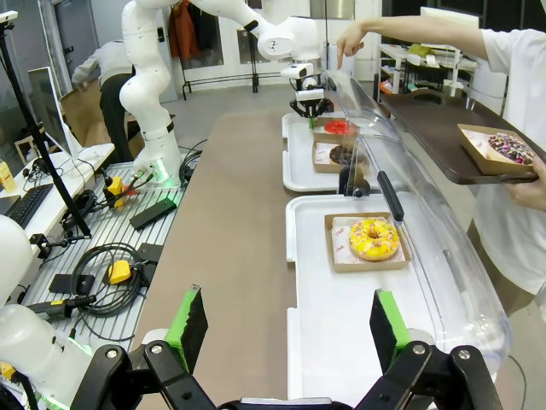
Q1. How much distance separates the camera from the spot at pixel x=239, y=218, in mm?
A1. 664

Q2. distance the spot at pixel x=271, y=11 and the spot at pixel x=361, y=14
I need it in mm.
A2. 1230

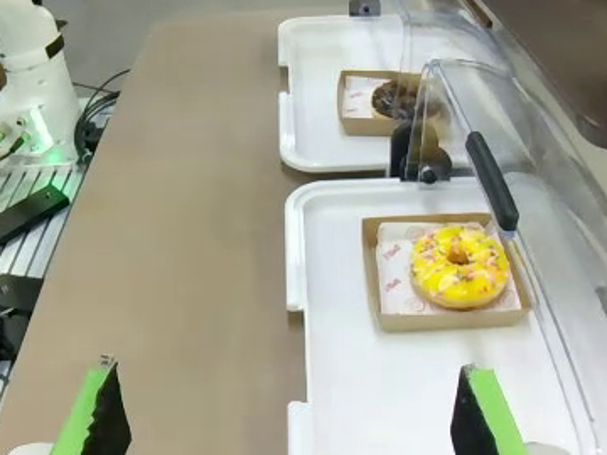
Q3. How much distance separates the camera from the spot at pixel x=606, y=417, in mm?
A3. 264

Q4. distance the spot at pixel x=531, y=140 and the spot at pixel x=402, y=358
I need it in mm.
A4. 209

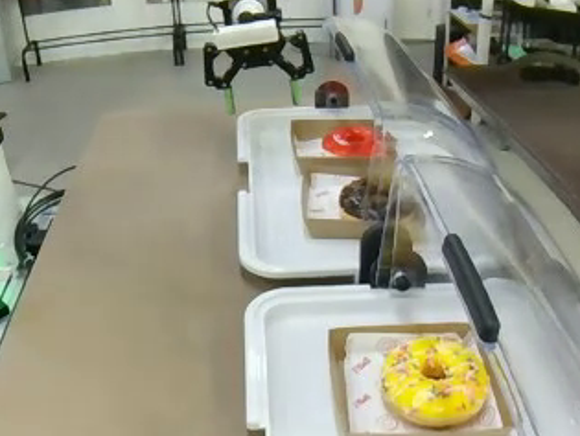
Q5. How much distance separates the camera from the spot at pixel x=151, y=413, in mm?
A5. 554

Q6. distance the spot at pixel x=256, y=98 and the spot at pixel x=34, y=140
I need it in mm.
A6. 1196

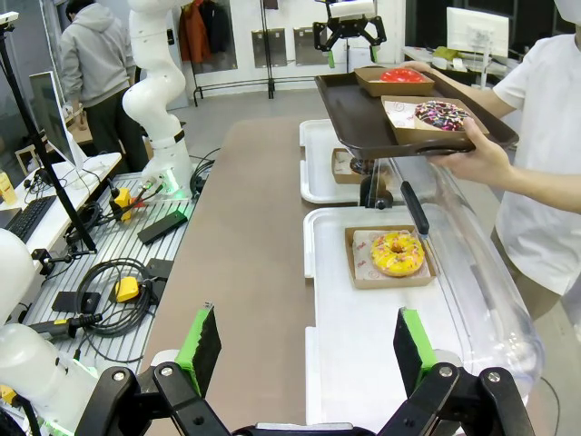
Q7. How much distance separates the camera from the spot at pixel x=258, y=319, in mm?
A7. 500

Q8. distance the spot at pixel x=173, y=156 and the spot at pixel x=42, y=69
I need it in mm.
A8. 3952

